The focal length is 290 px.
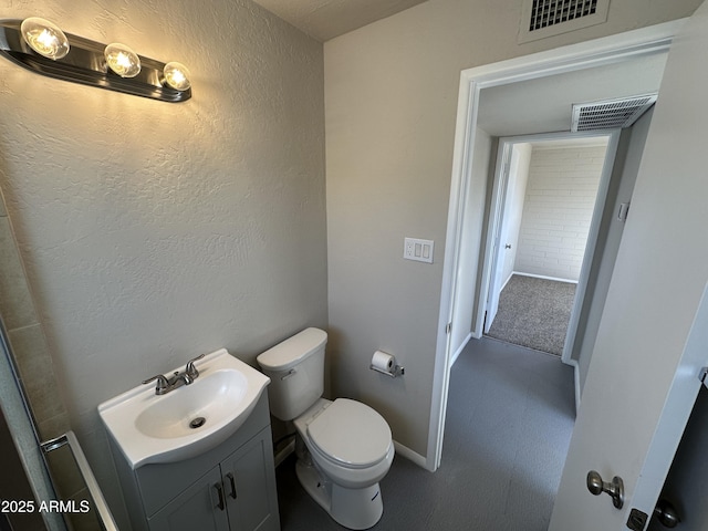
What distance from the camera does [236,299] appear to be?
53.4 inches

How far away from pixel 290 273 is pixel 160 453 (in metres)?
0.91

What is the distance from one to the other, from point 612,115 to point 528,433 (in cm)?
219

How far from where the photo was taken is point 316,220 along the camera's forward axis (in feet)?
5.49

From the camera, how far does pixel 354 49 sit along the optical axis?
1401mm

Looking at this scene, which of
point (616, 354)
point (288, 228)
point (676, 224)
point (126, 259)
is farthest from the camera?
point (288, 228)

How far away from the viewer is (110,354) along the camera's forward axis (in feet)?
3.33

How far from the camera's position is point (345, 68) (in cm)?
145

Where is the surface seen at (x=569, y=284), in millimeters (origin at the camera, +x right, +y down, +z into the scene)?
(3642, 328, 4957)

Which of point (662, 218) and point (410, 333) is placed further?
point (410, 333)

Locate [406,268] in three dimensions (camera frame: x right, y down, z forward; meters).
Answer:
(0.27, 0.01, 1.51)

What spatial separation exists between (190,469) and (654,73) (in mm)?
2487

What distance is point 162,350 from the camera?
115cm

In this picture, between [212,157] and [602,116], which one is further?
[602,116]

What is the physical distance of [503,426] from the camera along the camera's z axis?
206cm

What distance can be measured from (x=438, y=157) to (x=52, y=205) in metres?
1.36

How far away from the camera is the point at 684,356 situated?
0.52 metres

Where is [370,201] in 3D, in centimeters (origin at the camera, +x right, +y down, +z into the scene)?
(8, -34, 154)

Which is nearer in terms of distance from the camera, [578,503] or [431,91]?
[578,503]

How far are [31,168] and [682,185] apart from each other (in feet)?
5.24

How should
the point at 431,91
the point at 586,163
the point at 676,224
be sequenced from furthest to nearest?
the point at 586,163 > the point at 431,91 > the point at 676,224

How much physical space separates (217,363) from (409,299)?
96 cm

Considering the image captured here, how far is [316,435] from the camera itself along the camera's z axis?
4.66 feet
